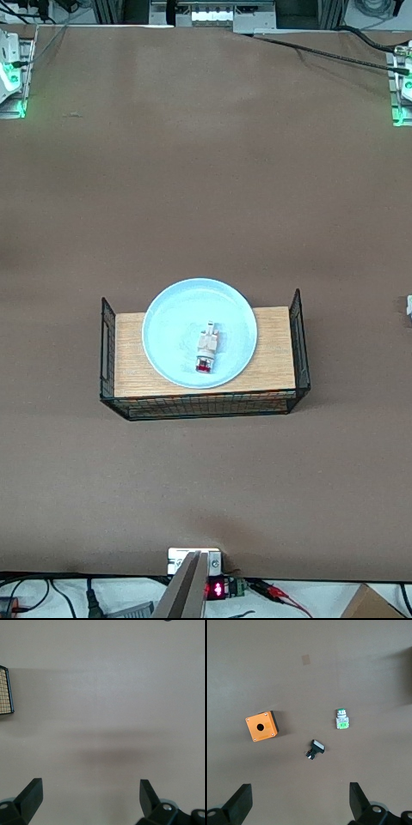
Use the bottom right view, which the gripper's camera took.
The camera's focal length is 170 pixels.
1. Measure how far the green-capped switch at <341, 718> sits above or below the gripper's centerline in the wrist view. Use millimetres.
Around 48 millimeters up, I think.
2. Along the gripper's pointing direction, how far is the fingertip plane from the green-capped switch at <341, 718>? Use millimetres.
That'd be 369 millimeters.
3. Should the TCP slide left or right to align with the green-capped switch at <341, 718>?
Right, as far as I can tell.
